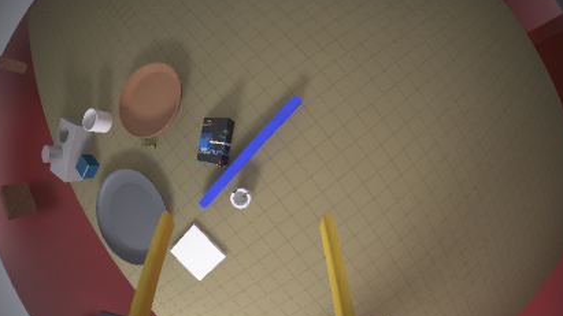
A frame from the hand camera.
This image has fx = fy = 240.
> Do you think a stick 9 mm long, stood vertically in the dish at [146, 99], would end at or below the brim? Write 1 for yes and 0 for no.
1
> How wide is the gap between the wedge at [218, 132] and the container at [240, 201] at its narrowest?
around 41 mm
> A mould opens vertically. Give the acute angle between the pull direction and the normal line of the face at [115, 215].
around 1 degree
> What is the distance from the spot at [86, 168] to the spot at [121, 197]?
around 97 mm
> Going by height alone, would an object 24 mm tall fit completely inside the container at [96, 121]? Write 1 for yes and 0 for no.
1
